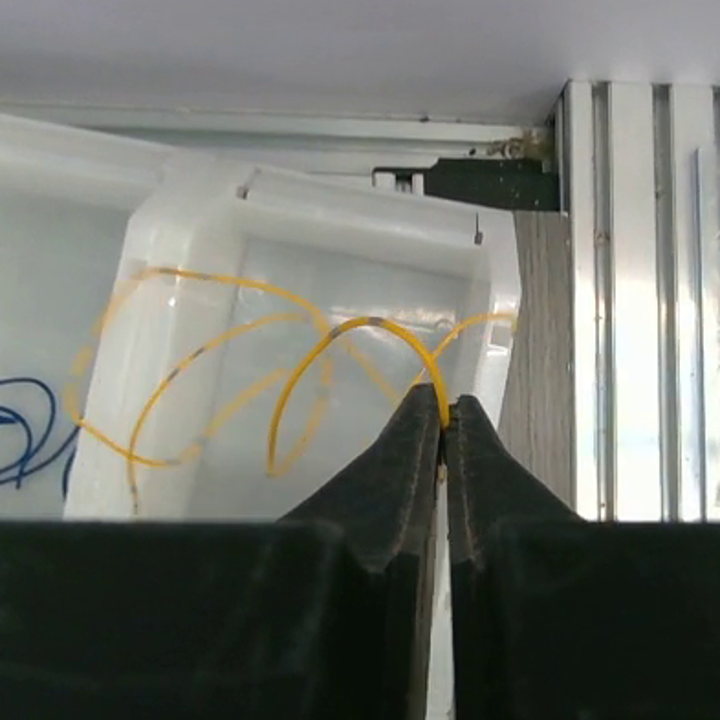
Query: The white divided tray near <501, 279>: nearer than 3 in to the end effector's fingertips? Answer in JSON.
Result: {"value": false}
